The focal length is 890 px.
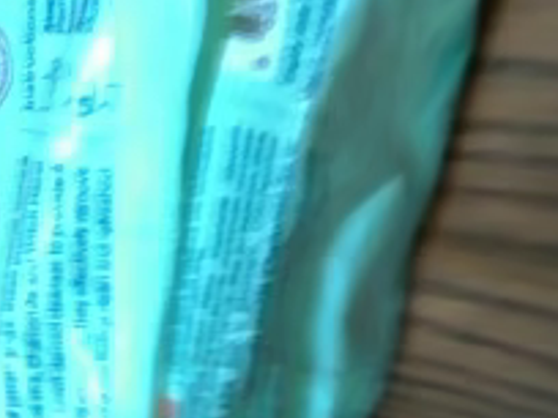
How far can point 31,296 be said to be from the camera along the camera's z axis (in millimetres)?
122

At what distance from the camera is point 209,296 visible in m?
0.107

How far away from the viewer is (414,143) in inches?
4.21

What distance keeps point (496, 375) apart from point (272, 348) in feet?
0.107

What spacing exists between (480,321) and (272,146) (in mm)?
39

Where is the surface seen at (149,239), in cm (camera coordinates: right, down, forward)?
(-1.6, 0.4, 11.0)

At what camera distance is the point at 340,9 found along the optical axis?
3.71 inches

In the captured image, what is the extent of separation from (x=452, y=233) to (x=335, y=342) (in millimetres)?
22

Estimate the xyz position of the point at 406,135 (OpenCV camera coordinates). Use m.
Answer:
(0.015, -0.008, 0.105)

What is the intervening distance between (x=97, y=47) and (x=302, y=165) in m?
0.032

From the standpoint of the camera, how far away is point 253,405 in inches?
4.22

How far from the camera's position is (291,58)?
9.7 cm

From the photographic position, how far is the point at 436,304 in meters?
0.121

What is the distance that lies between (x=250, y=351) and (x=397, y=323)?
1.02 inches

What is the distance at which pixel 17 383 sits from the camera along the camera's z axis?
0.414 feet

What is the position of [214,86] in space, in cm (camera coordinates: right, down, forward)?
(-0.7, -1.4, 10.3)

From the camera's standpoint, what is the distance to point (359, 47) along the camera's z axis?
0.316 feet

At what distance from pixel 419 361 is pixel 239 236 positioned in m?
0.037
